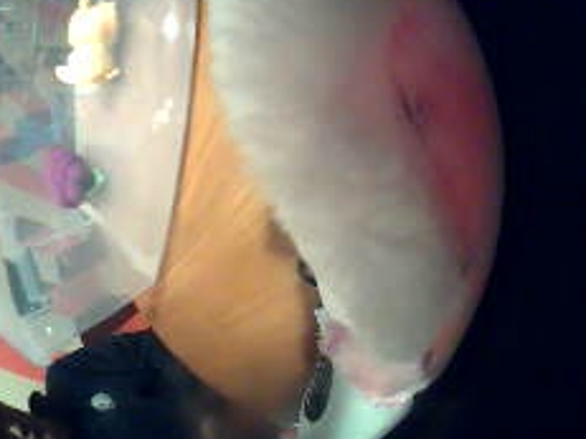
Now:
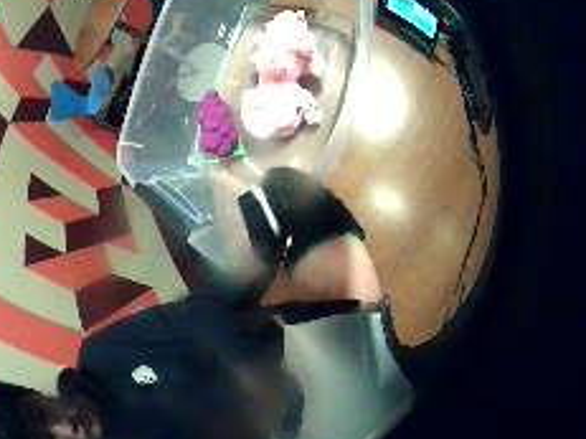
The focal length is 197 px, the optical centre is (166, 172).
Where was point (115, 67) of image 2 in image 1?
hidden
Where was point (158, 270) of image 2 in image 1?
hidden
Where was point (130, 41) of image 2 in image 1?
hidden
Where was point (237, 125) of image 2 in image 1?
[93, 164]
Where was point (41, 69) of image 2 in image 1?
[3, 110]
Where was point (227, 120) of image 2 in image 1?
[71, 166]
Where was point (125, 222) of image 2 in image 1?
hidden
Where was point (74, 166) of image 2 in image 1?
hidden
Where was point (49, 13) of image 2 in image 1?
out of view
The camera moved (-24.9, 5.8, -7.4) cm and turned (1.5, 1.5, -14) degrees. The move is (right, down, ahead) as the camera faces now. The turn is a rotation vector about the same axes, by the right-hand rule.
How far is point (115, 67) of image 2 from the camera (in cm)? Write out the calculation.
In image 1: hidden, so can't triangulate
Estimated depth: about 222.9 cm
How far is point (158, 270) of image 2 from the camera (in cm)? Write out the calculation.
In image 1: hidden, so can't triangulate
Estimated depth: about 143.1 cm
